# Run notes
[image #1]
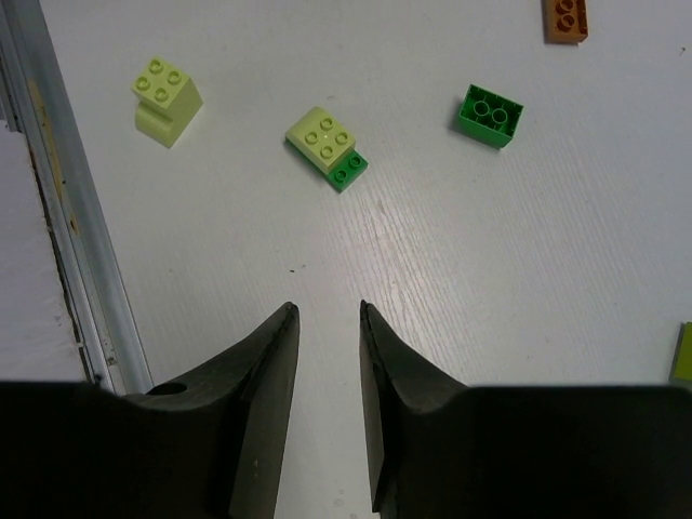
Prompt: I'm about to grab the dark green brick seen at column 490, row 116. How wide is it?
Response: 4.8 centimetres.

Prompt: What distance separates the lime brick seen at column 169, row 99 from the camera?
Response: 30.7 centimetres.

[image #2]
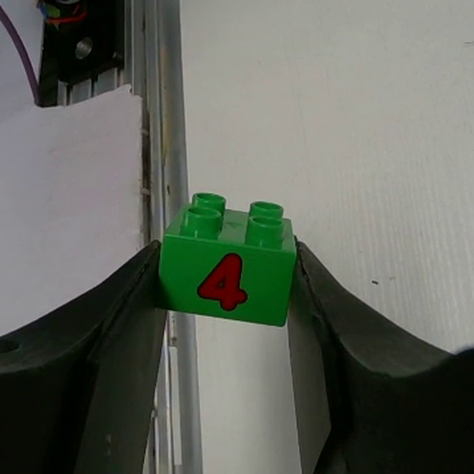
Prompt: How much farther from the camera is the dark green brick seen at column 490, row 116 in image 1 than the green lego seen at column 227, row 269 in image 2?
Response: 22.0 centimetres.

